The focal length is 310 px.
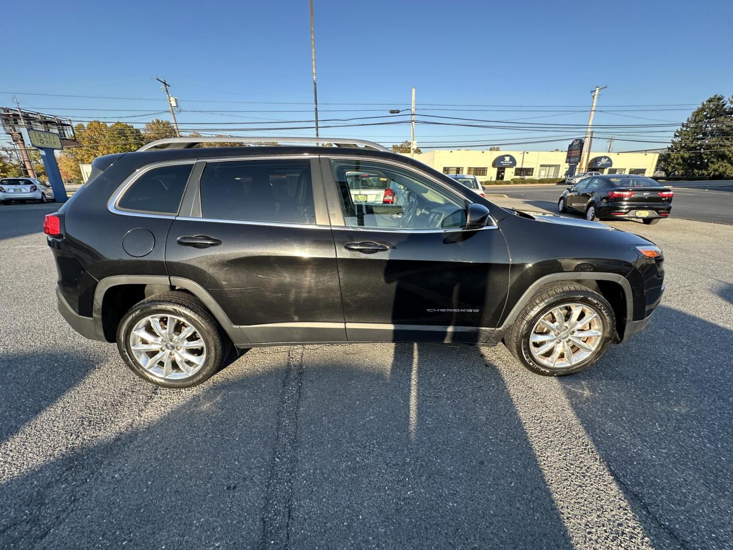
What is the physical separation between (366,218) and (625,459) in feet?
7.37

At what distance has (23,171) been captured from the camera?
46.4 m

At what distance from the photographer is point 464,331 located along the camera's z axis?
2.47m

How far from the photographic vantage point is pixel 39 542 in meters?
1.44

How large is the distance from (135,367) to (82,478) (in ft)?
2.79

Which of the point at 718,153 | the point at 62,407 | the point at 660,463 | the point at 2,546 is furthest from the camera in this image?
the point at 718,153

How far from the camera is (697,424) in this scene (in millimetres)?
2084

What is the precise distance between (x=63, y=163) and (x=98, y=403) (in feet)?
296

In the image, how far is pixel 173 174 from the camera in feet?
7.75

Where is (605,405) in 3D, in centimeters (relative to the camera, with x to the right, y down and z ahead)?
(175, 95, 229)

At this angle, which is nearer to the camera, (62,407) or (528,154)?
(62,407)

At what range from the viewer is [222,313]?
2.37m

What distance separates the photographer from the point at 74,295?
7.86 ft

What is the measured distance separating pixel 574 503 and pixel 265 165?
2.85 meters

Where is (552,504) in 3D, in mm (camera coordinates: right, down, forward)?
(955, 1180, 1608)

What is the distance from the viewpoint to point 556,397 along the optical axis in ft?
7.77

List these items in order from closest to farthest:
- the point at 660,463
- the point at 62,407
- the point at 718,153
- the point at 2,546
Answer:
the point at 2,546, the point at 660,463, the point at 62,407, the point at 718,153

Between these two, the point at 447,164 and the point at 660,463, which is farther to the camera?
the point at 447,164

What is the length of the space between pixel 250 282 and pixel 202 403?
3.19 ft

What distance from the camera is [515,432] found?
2057 mm

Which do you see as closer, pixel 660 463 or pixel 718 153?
pixel 660 463

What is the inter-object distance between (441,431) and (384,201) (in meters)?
1.87

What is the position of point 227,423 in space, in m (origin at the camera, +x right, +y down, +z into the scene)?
(-0.95, 1.01, 2.13)
